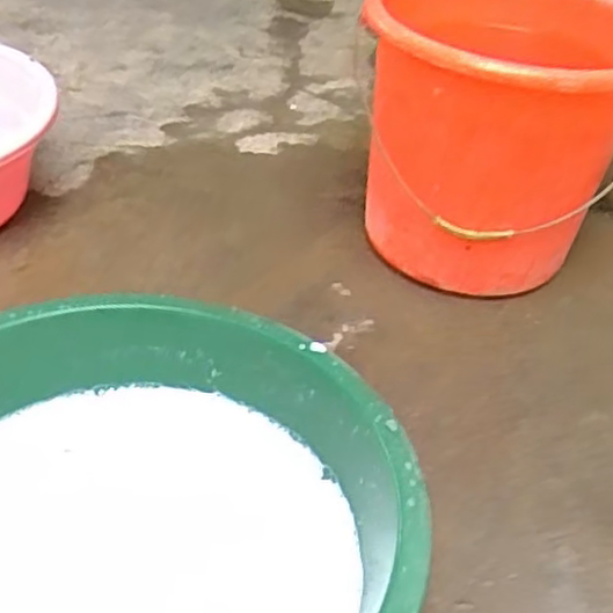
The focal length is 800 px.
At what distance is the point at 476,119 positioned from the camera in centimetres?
82.3

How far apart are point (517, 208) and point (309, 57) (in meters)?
0.849

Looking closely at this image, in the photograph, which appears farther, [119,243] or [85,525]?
[119,243]

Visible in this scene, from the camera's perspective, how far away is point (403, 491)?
55.3cm

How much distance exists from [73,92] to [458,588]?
1023mm

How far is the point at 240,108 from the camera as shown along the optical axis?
1379 millimetres

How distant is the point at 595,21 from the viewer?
1.050 metres

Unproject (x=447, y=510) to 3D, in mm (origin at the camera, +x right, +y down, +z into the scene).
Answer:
(126, 182, 708)

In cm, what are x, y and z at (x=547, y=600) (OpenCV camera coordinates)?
(19.6, 24.0, 64.4)

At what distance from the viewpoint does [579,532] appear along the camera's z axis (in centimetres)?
71.0

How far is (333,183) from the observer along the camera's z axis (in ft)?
3.939

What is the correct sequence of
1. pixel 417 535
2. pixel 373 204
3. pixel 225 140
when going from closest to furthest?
pixel 417 535 < pixel 373 204 < pixel 225 140

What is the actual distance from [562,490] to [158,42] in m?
1.175

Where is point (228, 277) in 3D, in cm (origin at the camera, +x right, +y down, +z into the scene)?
(-9.4, -3.5, 97.3)

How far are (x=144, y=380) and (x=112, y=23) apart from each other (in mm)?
1072

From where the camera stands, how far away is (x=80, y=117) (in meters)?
1.253

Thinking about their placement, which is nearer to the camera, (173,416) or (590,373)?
(173,416)

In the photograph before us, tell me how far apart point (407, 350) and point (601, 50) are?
506 mm

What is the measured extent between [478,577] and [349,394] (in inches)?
7.48

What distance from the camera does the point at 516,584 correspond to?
0.657 metres

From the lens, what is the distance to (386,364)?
851mm

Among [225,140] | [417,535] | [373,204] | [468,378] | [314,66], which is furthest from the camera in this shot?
[314,66]

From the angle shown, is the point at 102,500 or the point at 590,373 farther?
the point at 590,373
